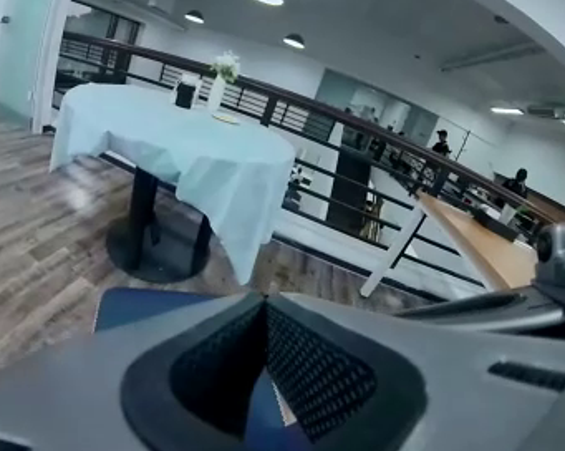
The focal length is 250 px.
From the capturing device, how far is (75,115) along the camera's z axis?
0.532 meters

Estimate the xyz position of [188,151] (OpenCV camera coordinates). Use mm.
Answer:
(-245, -186, 595)

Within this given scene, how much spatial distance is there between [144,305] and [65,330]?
0.529m

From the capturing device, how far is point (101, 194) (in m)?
1.421

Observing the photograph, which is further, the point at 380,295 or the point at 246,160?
the point at 380,295

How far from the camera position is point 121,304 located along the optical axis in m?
0.531

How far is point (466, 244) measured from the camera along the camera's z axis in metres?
0.863

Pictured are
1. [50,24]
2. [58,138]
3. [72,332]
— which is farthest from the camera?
[50,24]

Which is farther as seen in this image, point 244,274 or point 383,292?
point 383,292

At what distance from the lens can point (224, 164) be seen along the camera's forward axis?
0.660 meters

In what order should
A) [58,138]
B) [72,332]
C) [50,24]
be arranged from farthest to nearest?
[50,24]
[72,332]
[58,138]

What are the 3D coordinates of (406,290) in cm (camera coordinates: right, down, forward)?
(95.1, 52.5, 185.9)

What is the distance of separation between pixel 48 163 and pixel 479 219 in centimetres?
291.7

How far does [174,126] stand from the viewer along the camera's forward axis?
72.2 centimetres

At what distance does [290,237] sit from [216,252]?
571 mm

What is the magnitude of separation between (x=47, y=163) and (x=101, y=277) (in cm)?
124.2

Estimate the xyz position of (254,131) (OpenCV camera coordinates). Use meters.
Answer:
(-0.129, -0.434, 1.096)

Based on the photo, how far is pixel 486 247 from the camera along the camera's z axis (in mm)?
877

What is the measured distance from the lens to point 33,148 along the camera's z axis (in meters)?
1.429

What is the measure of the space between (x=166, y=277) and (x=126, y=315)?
2.152ft

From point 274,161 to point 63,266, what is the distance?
105.2cm

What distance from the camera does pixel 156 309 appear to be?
1.876 feet

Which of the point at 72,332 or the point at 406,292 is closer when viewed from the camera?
the point at 72,332
